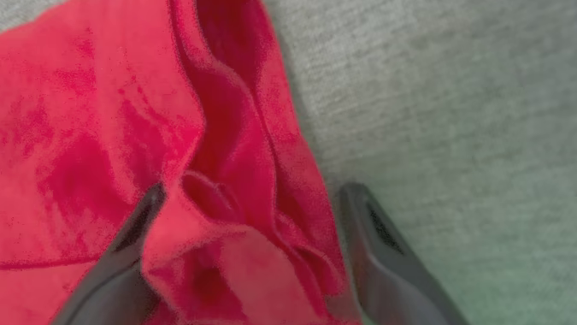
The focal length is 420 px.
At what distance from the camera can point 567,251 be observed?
83mm

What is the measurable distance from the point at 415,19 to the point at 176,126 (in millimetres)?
53

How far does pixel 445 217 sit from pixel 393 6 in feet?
0.14

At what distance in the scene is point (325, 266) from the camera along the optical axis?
0.09 metres

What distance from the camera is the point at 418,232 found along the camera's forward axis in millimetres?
89

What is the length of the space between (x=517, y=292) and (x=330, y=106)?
0.05m

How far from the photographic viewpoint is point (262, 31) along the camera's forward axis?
9.1 centimetres

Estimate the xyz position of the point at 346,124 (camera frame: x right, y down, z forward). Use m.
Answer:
(0.012, -0.008, 0.090)

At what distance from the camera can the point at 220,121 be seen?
8.8 cm

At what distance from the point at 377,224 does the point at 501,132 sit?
0.096 feet

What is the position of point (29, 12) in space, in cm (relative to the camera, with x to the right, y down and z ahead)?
(-6.9, -4.0, 10.6)

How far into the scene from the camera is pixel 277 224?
90 millimetres

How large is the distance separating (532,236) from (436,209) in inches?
0.71

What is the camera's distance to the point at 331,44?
9.0cm

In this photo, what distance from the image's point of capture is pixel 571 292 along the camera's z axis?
0.273ft

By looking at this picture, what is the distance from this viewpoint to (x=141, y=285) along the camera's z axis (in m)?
0.08

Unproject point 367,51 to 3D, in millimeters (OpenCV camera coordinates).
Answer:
(16, -23, 88)

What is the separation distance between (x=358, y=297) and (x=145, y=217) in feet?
0.16
